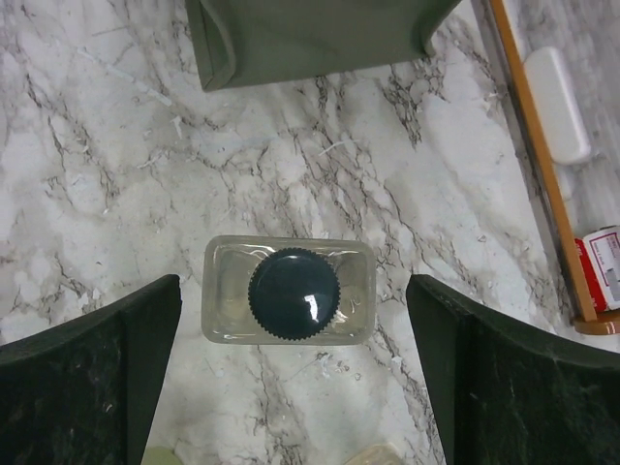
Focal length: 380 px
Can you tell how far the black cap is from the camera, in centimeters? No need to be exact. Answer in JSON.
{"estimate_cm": 14}
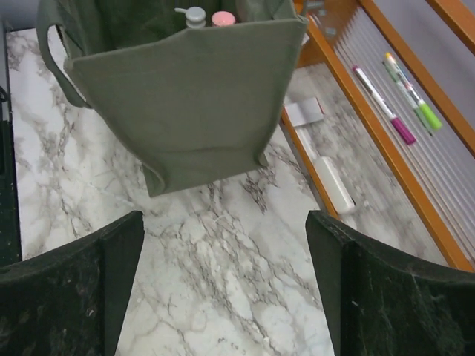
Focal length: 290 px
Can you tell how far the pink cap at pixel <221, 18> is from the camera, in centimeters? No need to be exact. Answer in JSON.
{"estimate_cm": 39}
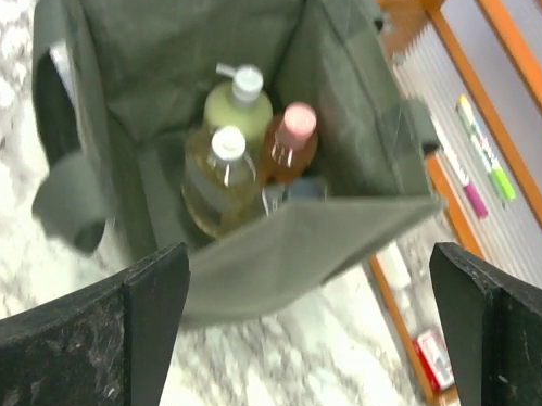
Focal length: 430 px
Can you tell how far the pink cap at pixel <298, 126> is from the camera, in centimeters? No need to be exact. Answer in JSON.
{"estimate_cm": 39}
